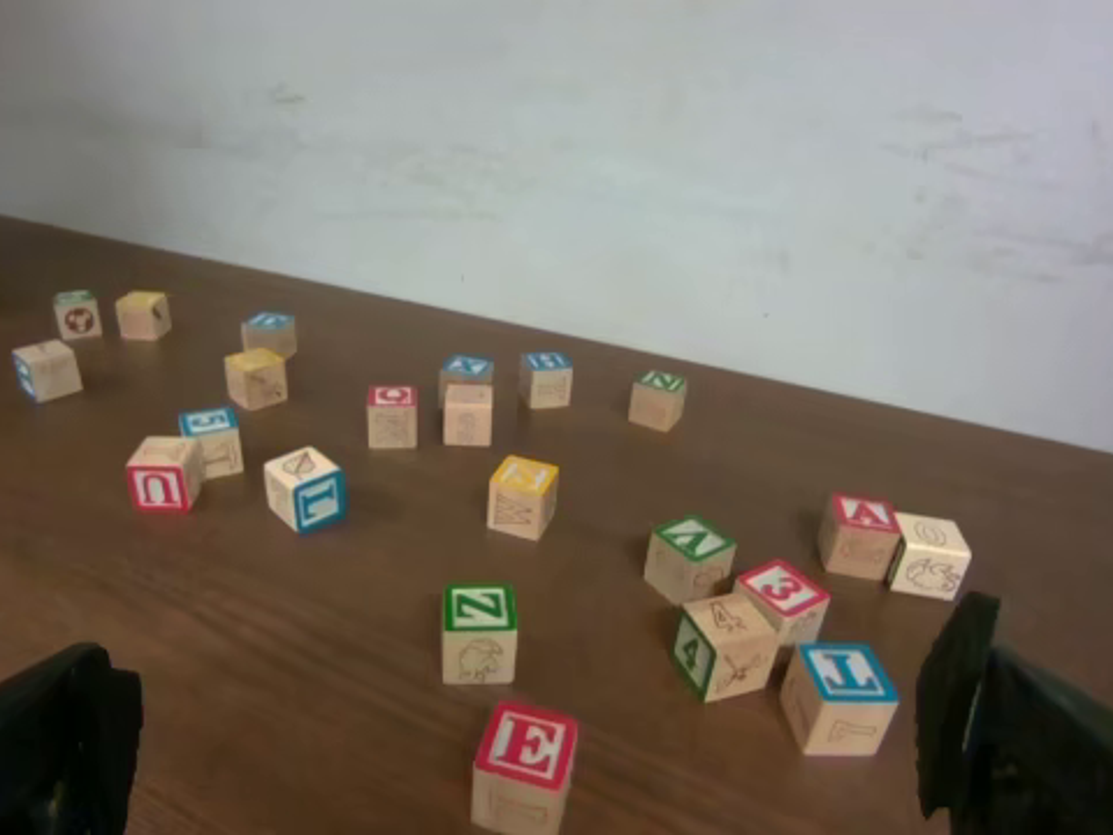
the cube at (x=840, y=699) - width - 1.7 in.
